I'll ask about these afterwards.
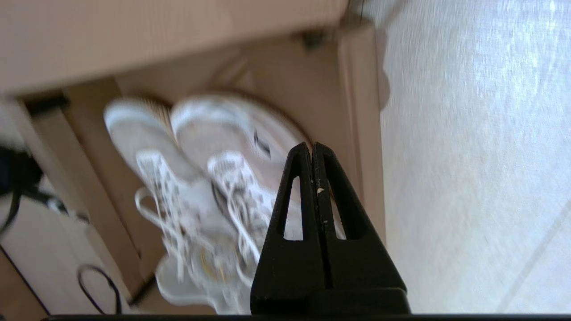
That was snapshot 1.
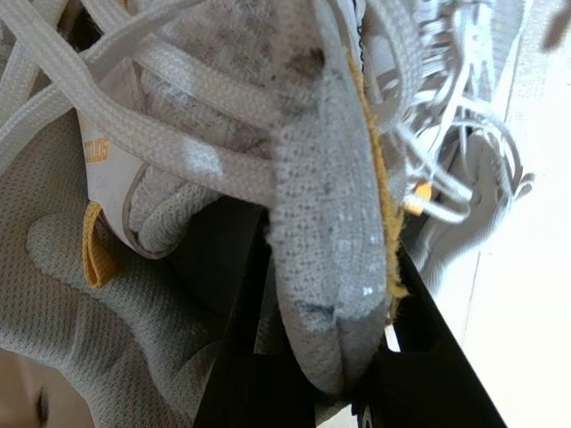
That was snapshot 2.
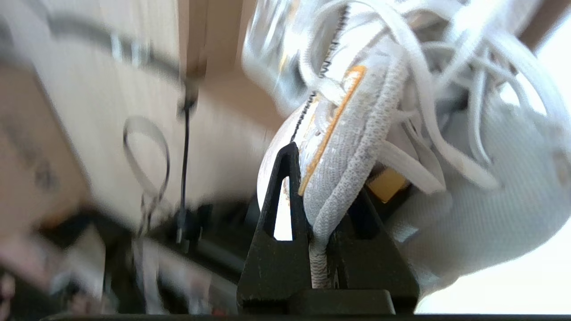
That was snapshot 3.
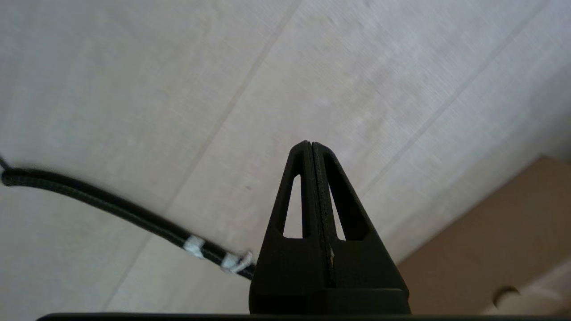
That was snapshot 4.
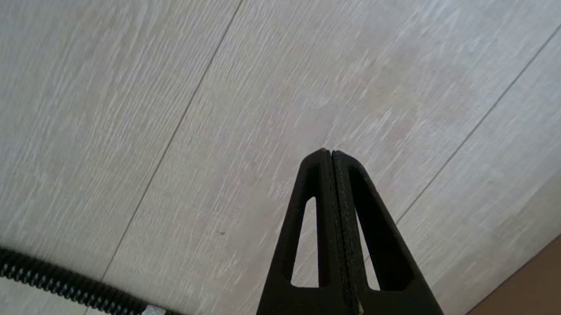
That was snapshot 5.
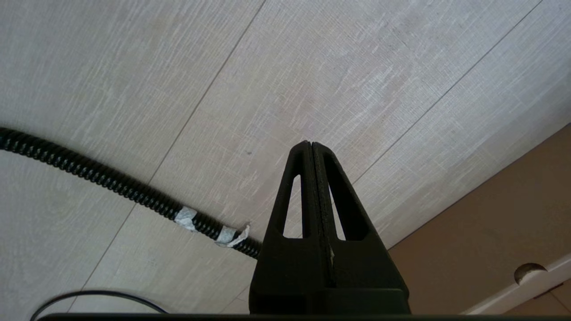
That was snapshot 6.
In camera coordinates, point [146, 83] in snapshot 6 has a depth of 0.281 metres.
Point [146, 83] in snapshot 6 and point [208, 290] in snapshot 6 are 0.325 metres apart.
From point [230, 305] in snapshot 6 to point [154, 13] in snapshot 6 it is 0.430 metres.
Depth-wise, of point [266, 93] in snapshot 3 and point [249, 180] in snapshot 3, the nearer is point [266, 93] in snapshot 3.
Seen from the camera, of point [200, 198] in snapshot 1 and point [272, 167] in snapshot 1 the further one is point [200, 198] in snapshot 1.
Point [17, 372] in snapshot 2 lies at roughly 0.422 metres from the camera.
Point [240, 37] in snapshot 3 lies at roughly 0.429 metres from the camera.
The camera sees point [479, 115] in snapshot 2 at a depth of 0.341 metres.
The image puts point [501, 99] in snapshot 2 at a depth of 0.340 metres.
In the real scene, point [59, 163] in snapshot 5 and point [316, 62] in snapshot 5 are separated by 0.217 metres, point to point.
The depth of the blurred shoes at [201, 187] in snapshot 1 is 0.299 metres.
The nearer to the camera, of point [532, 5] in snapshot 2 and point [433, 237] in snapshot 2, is point [532, 5] in snapshot 2.
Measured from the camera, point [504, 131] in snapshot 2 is 0.354 metres away.
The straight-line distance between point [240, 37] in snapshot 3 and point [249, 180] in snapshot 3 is 0.323 metres.
